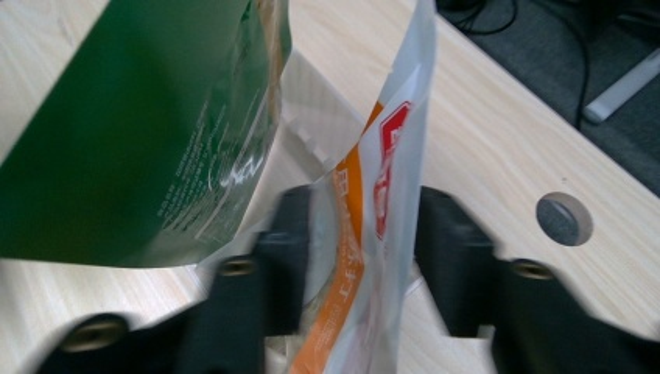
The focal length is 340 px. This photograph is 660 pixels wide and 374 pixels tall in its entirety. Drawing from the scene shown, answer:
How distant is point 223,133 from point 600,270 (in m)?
0.317

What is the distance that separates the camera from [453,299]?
75 millimetres

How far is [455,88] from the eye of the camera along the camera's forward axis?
0.349 metres

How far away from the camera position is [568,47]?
51.43 inches

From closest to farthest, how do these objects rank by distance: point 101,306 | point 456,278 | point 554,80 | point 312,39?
1. point 456,278
2. point 101,306
3. point 312,39
4. point 554,80

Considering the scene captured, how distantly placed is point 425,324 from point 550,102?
1.263 meters

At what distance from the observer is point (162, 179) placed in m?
0.081

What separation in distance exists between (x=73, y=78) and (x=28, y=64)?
408mm

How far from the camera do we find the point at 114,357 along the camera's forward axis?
53 millimetres

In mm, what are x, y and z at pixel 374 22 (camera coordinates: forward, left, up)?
(382, -50, 186)

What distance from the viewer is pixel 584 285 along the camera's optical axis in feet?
0.898

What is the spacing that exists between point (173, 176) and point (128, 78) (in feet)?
0.118

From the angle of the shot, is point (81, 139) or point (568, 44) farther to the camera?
point (568, 44)

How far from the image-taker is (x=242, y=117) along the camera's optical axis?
15.0cm

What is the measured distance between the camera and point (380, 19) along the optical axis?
0.384 metres

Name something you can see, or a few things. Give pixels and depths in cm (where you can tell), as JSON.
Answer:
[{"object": "green packet", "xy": [140, 133], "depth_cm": 8.0}, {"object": "white-and-orange foil pouch", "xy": [366, 234]}]

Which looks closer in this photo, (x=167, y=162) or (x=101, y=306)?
(x=167, y=162)

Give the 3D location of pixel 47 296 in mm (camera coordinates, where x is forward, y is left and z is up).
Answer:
(261, 219, -85)
